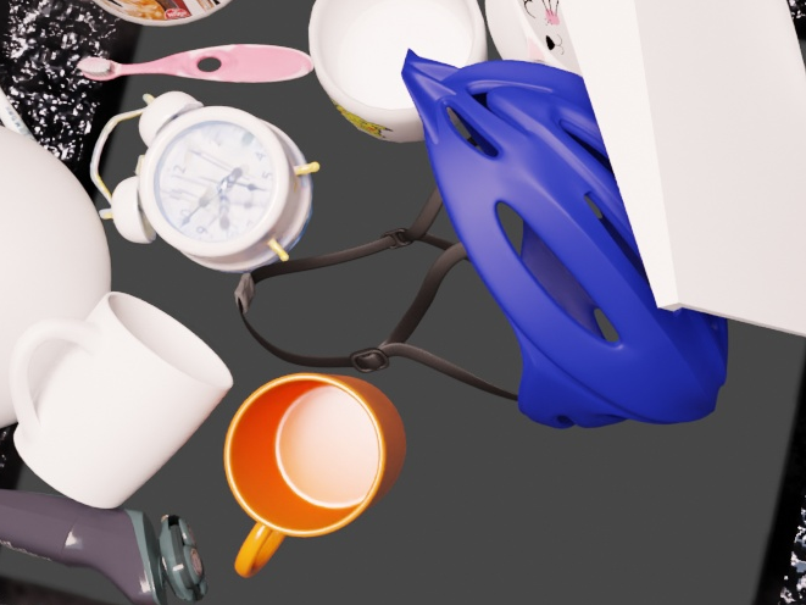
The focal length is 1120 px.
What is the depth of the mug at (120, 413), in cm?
57.9
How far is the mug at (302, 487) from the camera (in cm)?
57.6
